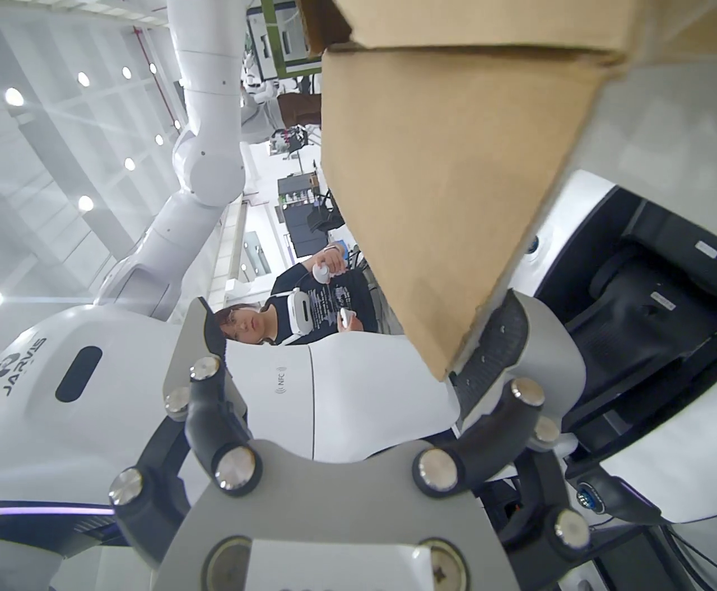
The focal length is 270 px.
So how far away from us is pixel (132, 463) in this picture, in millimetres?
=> Depth: 251 millimetres.
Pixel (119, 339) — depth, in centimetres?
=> Roughly 31.9 centimetres from the viewpoint.
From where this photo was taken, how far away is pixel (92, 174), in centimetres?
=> That's 398.6 centimetres.
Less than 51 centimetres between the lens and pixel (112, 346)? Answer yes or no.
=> Yes.
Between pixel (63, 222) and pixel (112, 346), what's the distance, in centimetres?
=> They're about 515.8 centimetres apart.
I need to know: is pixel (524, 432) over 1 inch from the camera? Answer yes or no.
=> Yes.
